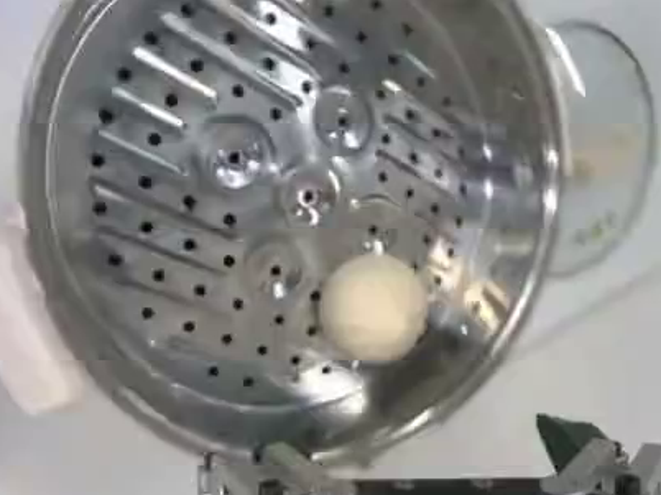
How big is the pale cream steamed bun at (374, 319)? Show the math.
Real span ≈ 6.9 cm
Edge pixels: (374, 254), (374, 360)
Span in the image = 360 − 254 = 106 px
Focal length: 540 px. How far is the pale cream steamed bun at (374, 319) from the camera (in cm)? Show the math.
Depth = focal length × real span / span in the image = 540 × 6.9 / 106 = 35.2 cm
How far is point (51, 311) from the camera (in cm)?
22.4
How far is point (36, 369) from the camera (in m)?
0.242
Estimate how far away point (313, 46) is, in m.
0.318
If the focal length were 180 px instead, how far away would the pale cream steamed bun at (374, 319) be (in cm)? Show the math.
Depth = focal length × real span / span in the image = 180 × 6.9 / 106 = 11.7 cm
